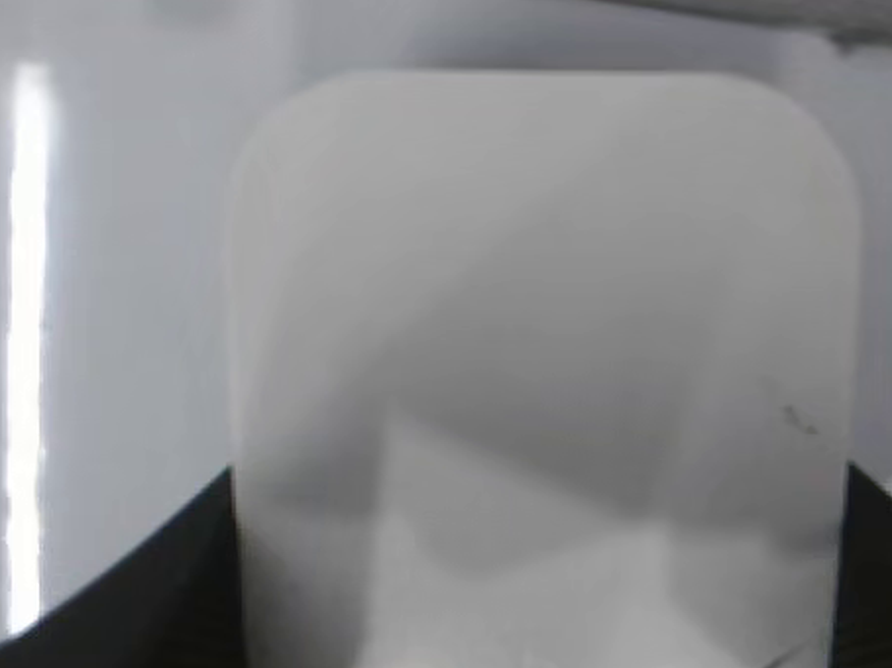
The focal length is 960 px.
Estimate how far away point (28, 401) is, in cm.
13.3
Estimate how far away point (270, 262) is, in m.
0.09
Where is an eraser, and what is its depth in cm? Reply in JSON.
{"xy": [541, 439], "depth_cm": 9.4}
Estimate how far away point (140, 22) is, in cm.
11.5
